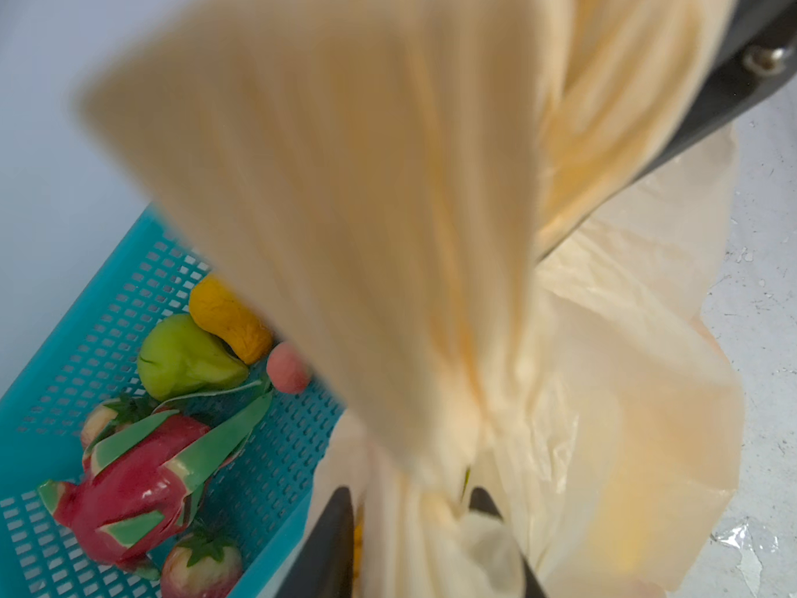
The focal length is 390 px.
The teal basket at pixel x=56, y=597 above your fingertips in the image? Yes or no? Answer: no
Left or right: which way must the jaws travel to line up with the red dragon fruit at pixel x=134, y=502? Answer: left
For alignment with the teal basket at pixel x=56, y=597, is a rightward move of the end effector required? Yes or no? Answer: no
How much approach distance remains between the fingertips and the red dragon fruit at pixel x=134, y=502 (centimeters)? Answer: 13.2 centimeters
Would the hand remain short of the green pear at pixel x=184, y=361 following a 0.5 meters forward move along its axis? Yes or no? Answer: no
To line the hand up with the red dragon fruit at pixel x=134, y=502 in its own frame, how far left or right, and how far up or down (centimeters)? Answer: left 20.2 centimeters, down 17.3 centimeters
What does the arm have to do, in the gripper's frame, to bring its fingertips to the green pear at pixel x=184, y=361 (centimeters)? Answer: left 19.2 centimeters, down 11.6 centimeters, forward 21.5 centimeters
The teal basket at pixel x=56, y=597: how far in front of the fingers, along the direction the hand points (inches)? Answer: 4.3 inches
